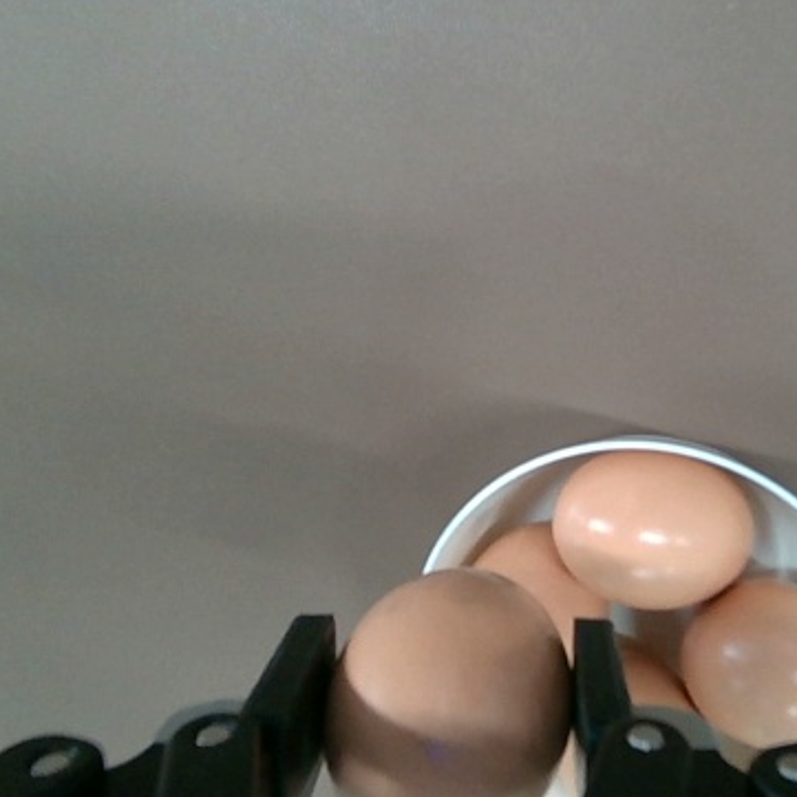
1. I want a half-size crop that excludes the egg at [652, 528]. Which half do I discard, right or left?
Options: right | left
right
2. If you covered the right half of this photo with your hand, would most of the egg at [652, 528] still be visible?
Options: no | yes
no
